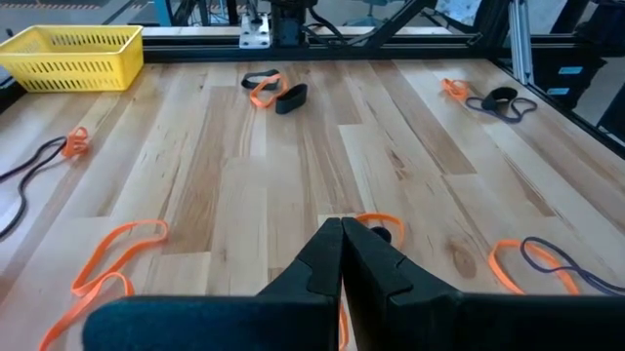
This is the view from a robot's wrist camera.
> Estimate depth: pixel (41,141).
I'd estimate 13.5 in.
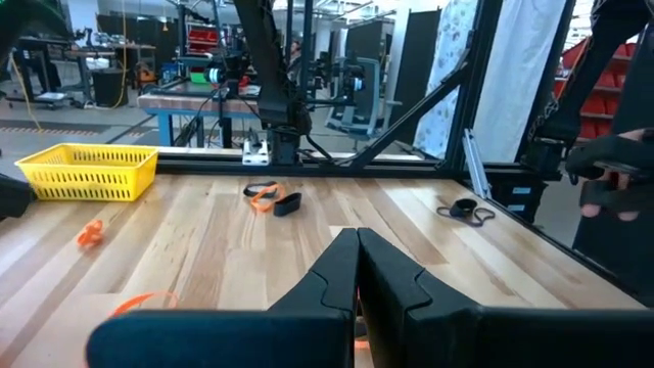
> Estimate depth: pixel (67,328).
I'd estimate 10.3 in.
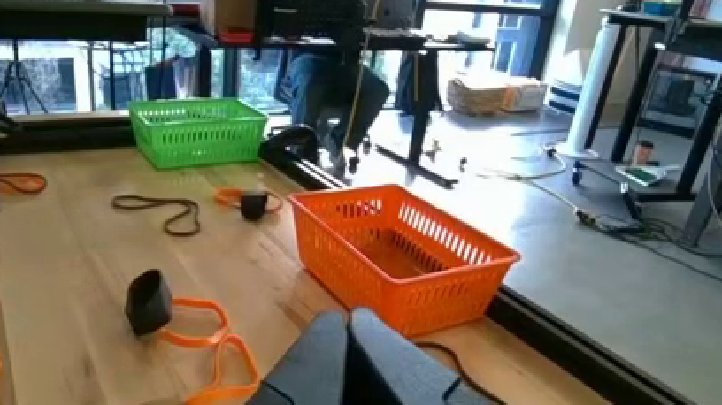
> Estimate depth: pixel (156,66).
I'd estimate 120.7 in.
